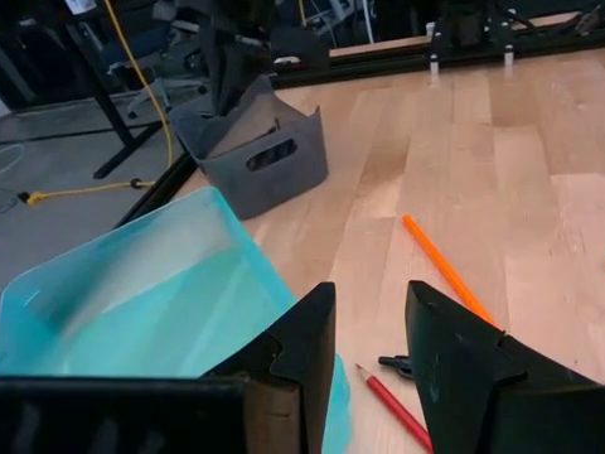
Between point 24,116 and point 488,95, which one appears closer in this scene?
point 488,95

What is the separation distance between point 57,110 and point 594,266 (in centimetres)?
522.2

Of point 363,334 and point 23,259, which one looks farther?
point 23,259

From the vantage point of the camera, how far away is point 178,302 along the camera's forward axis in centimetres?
38.0

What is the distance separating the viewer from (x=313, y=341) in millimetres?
71

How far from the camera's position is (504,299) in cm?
28.3

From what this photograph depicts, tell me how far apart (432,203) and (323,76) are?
0.406 meters

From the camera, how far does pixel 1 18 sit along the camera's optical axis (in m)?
2.729

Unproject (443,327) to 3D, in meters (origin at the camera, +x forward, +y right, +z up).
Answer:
(0.075, 0.027, -0.019)

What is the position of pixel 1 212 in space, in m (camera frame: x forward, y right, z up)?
(2.892, -2.011, 0.096)

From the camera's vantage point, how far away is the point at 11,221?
2.746 metres

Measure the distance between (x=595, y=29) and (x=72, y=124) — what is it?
4.390 metres

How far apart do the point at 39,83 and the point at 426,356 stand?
523.5cm

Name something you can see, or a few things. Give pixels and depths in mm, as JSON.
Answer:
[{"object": "teal bin", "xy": [130, 303], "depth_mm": 397}, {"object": "grey bin", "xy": [259, 154], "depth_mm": 422}]

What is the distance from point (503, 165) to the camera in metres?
0.399

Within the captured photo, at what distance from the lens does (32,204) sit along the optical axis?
9.413 feet

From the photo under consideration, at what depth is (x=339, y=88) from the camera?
0.673 meters
